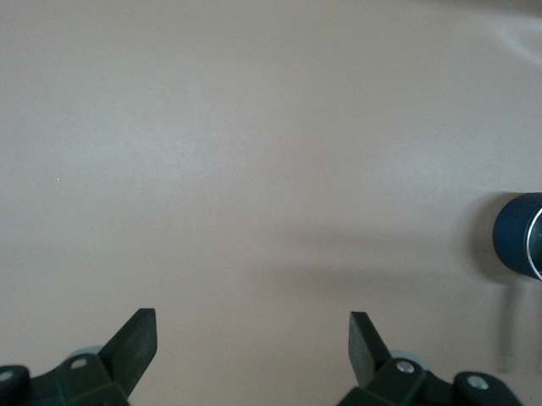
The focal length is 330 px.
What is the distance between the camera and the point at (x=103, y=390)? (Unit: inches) Approximately 3.5 in.
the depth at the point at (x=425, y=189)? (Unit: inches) Approximately 24.1 in.
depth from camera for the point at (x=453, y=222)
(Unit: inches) Approximately 24.3 in.
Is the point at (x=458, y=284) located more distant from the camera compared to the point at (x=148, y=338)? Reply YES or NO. YES.
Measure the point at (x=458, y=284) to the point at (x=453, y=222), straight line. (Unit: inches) Approximately 4.8 in.
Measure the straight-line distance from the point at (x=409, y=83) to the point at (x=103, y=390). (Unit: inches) Approximately 25.9 in.
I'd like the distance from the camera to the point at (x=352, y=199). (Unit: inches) Approximately 23.9 in.
